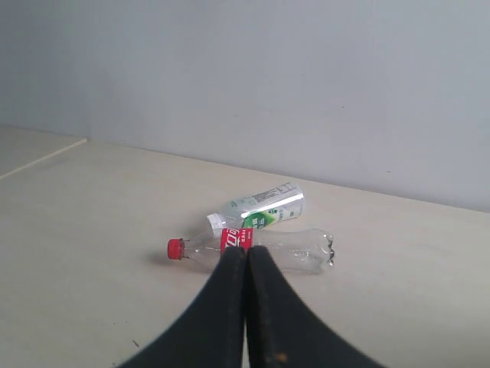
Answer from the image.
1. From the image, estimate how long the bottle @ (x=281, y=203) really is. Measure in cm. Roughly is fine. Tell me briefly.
The longest side of the bottle @ (x=281, y=203) is approximately 17 cm.
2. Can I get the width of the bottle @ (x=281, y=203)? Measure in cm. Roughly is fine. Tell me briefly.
From the image, the width of the bottle @ (x=281, y=203) is estimated at 5 cm.
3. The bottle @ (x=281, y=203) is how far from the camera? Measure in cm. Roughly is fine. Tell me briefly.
The bottle @ (x=281, y=203) sits 64 cm from the camera.
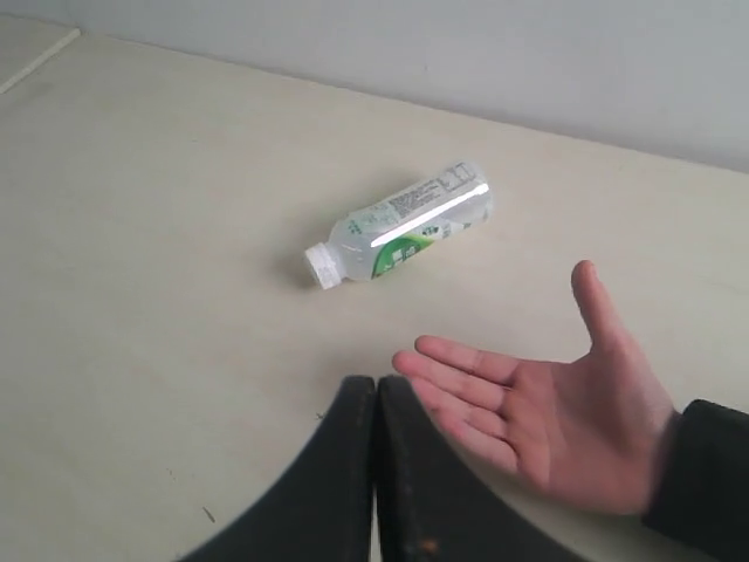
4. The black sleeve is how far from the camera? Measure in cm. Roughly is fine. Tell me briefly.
The black sleeve sits 30 cm from the camera.
